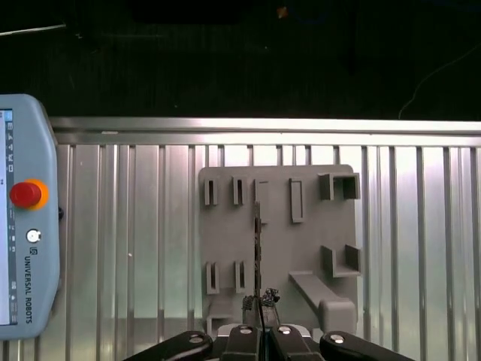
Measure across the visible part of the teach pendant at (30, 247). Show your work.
Actual span ≈ 29.1 cm
Edges: (30, 95), (30, 338)
Span in the image = 338 − 95 = 243 px
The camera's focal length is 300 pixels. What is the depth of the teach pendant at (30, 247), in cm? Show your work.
Depth = focal length × actual span / span in the image = 300 × 29.1 / 243 = 35.9 cm
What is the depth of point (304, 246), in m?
0.396
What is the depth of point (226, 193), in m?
0.395
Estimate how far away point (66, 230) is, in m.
0.389
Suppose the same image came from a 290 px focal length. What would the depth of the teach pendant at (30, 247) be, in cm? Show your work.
Depth = focal length × actual span / span in the image = 290 × 29.1 / 243 = 34.7 cm
